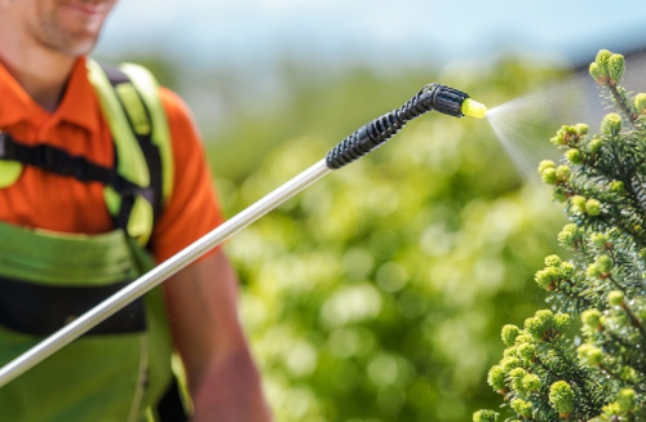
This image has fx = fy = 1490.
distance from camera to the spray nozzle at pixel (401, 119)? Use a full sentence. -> Along the camera's viewing axis, the spray nozzle at pixel (401, 119) is 1.32 m out.
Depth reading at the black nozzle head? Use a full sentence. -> The black nozzle head has a depth from the camera of 1.29 m.
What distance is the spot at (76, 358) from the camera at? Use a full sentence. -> Measured from the camera, the spot at (76, 358) is 1.62 m away.
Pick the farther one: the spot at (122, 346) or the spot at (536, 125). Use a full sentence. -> Of the spot at (122, 346) and the spot at (536, 125), the one sitting further away is the spot at (122, 346).
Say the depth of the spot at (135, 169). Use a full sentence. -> The z-distance from the camera to the spot at (135, 169) is 1.65 m.
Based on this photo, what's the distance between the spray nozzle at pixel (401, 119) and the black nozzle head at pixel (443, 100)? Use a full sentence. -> A string stretched from the spray nozzle at pixel (401, 119) to the black nozzle head at pixel (443, 100) would measure 0.05 m.
